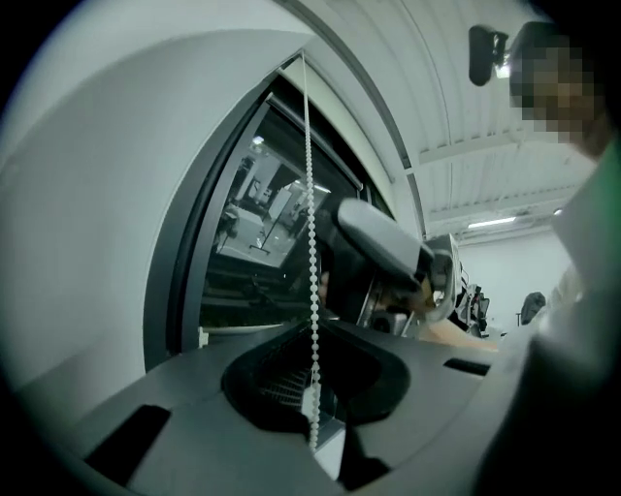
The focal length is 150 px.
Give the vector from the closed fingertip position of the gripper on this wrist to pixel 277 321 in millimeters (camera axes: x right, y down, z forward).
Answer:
(-92, 131, 234)

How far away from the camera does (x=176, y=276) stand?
0.196 m

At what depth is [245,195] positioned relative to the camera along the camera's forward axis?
0.329 meters

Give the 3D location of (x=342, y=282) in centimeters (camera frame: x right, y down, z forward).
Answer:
(3.2, 3.4, 14.4)

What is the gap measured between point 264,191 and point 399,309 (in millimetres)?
388

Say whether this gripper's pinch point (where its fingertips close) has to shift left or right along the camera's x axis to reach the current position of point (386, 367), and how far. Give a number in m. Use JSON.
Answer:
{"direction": "right", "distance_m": 0.024}

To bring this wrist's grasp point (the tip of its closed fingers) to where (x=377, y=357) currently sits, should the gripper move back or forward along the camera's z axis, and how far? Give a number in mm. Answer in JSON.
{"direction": "back", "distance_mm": 58}

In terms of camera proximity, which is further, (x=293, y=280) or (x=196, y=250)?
(x=293, y=280)

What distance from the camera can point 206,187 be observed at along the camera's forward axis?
251mm

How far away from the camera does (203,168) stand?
7.89 inches

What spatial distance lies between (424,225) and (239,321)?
10.933ft

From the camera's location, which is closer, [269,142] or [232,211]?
[232,211]

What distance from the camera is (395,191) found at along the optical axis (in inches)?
55.03

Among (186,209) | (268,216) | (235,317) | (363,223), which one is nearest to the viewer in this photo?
(363,223)

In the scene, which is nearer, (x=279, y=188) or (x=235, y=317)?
(x=235, y=317)

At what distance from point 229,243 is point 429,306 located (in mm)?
341

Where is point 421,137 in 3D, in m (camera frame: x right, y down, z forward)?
(1.179, -1.187, 1.092)

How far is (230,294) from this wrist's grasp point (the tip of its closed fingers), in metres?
0.246

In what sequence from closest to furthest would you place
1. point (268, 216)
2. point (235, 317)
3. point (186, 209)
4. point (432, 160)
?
1. point (186, 209)
2. point (235, 317)
3. point (268, 216)
4. point (432, 160)

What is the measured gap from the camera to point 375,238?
0.091 meters

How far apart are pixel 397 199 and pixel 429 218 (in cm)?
168.6

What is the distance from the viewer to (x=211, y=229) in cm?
24.5

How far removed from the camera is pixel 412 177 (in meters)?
1.505

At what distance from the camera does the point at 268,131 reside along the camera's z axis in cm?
38.8

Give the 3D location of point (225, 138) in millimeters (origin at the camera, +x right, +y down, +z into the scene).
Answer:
(-171, -225, 229)

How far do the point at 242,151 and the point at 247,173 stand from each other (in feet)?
0.193

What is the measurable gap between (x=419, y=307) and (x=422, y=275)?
0.097 feet
